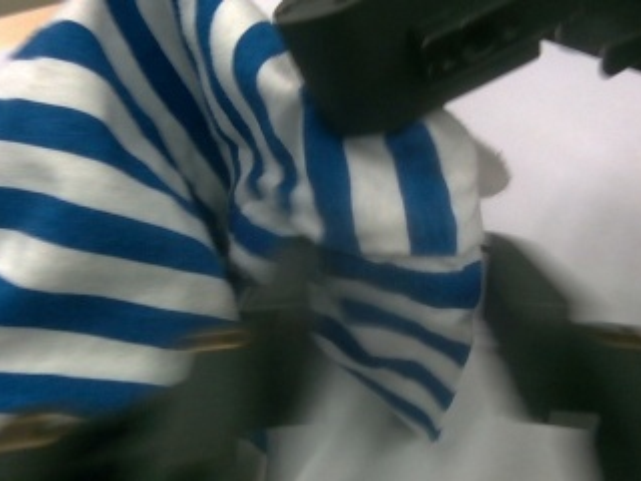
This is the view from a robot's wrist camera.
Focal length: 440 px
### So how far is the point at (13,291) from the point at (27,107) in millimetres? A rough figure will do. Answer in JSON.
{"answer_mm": 39}

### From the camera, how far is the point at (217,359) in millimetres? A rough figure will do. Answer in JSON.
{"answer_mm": 68}

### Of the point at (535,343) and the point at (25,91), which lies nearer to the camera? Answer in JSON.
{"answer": "point at (535,343)"}

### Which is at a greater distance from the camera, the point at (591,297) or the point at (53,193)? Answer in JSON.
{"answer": "point at (591,297)"}

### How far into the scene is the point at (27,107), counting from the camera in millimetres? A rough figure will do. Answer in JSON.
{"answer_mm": 96}

